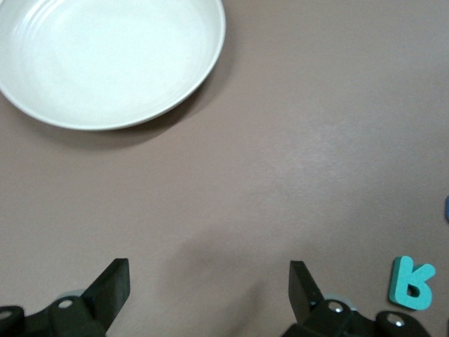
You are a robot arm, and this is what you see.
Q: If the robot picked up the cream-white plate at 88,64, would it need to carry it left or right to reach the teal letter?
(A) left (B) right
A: (B) right
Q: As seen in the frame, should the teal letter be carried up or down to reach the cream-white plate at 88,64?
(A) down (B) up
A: (B) up
